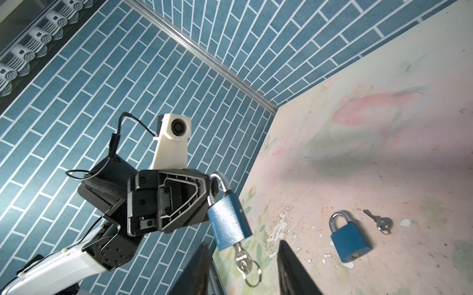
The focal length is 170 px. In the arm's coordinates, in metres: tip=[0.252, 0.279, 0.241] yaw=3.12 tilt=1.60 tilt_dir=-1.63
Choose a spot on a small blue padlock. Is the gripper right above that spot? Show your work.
Small blue padlock: at (352, 246)
Going straight down, the gripper lands: below the picture
Offset right in the picture ≈ -0.013 m
Offset up in the picture ≈ 0.104 m
Picture right, in the arm's axes = (cos(yaw), sin(yaw)) = (cos(3.12), sin(3.12)) = (-1.000, 0.022)
Picture up, in the arm's axes = (-sin(yaw), cos(yaw)) = (-0.022, -1.000)
Move = offset right · picture right + offset up · picture up = -0.013 · (-1.000, 0.022) + 0.104 · (-0.022, -1.000) = (0.011, -0.104) m
Target = tip + move = (0.252, 0.279) + (0.011, -0.104) = (0.263, 0.175) m
Distance to move = √(0.011² + (-0.104)²) = 0.105 m
Lined up (within 0.02 m)? 0.105 ≥ 0.02, so no
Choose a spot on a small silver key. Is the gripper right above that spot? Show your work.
Small silver key: at (383, 221)
Going straight down, the gripper lands: below the picture
Offset right in the picture ≈ 0.039 m
Offset up in the picture ≈ 0.114 m
Picture right, in the arm's axes = (cos(yaw), sin(yaw)) = (cos(3.12), sin(3.12)) = (-1.000, 0.022)
Picture up, in the arm's axes = (-sin(yaw), cos(yaw)) = (-0.022, -1.000)
Move = offset right · picture right + offset up · picture up = 0.039 · (-1.000, 0.022) + 0.114 · (-0.022, -1.000) = (-0.042, -0.113) m
Target = tip + move = (0.252, 0.279) + (-0.042, -0.113) = (0.210, 0.166) m
Distance to move = √((-0.042)² + (-0.113)²) = 0.121 m
Lined up (within 0.02 m)? 0.121 ≥ 0.02, so no
